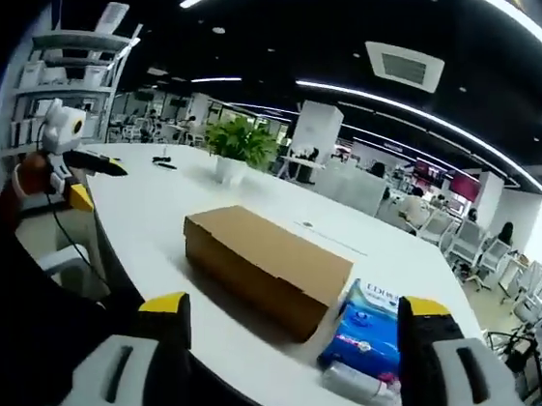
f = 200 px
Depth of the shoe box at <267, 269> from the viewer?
about 28.1 centimetres

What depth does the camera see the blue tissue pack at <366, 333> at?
about 22.7 centimetres

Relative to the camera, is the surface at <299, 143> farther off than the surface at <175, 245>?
yes

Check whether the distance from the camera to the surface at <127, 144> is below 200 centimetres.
yes

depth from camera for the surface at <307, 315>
about 25.0 centimetres

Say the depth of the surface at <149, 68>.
about 402.7 centimetres

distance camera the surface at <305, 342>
about 26.4 centimetres

